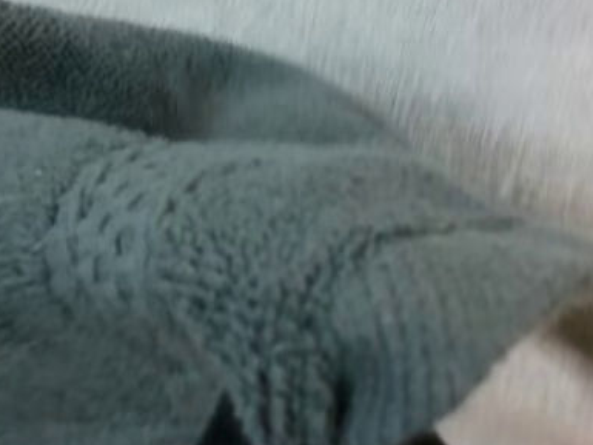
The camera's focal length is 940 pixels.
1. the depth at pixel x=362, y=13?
The depth is 41.7 centimetres.
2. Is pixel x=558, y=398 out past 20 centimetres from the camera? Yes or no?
Yes
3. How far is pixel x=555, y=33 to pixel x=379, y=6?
Just about 7.6 centimetres.
